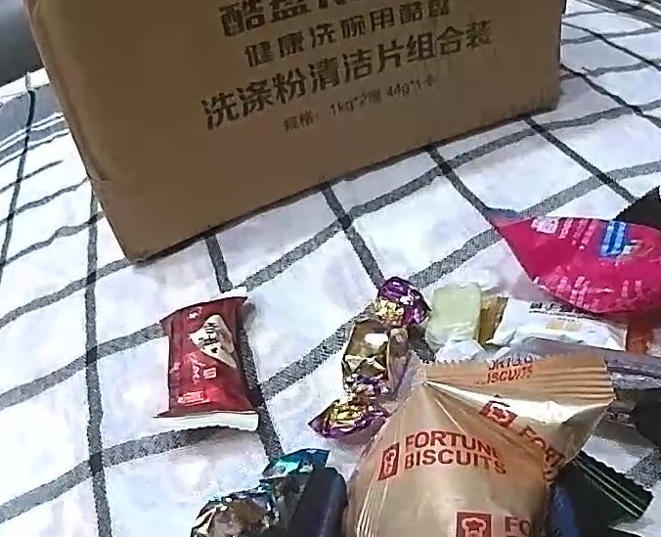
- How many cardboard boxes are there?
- There is one cardboard box.
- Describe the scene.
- A brown cardboard box with Chinese printing stands on a white cloth with dark grid lines. In front of it are assorted small wrapped items, including a red packet, a shiny gold and purple twist wrapper and a gold Fortune Biscuits packet. A bright pink packet lies off to the right.
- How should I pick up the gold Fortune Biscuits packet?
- Grip it gently by its crimped edge or lightly around the sides, so you don't crush what's inside.
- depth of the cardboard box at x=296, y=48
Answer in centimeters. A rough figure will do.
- Around 23 cm
